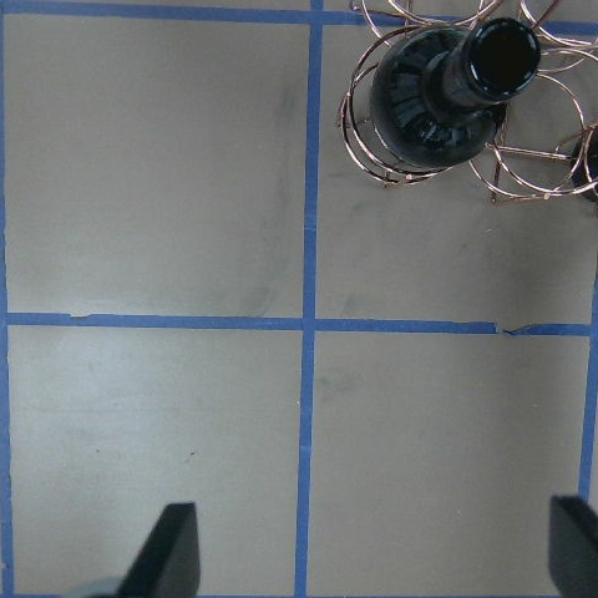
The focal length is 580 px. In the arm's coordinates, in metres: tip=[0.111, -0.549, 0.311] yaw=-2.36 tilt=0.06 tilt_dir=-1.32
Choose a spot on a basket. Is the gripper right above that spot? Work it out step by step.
Basket: at (523, 155)
Spot straight below the gripper: (331, 354)
Gap right in the image ≈ 0.154 m
Gap up in the image ≈ 0.158 m
Image right, in the arm's axes = (cos(yaw), sin(yaw)) = (cos(-2.36), sin(-2.36)) = (-0.710, -0.704)
Image up, in the arm's axes = (-sin(yaw), cos(yaw)) = (0.704, -0.710)
Move = gap right * image right + gap up * image up = 0.154 * (-0.710, -0.704) + 0.158 * (0.704, -0.710) = (0.002, -0.221) m
Goal = tip + move = (0.111, -0.549) + (0.002, -0.221) = (0.113, -0.770) m
Length of the move = sqrt(0.002^2 + (-0.221)^2) = 0.221 m
Lined up (within 0.02 m)? 0.221 >= 0.02, so no
